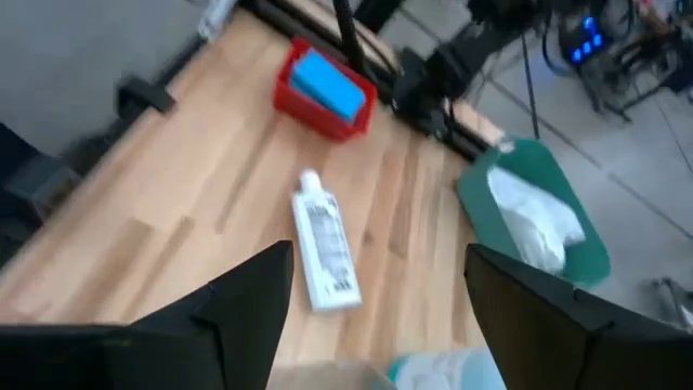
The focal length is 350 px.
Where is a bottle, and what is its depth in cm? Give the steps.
Location: (328, 264)
Endpoints: (307, 170), (337, 308)
Size in the image = √((337 - 307)² + (308 - 170)²) = 141 px
Actual size ≈ 18.3 cm
Distance from the camera = focal length × actual size / size in the image = 350 × 18.3 / 141 = 45.4 cm
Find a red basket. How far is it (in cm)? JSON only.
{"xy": [295, 103], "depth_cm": 51.1}
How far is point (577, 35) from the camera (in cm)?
441.7
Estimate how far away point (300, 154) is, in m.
0.52
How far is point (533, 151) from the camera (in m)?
0.68
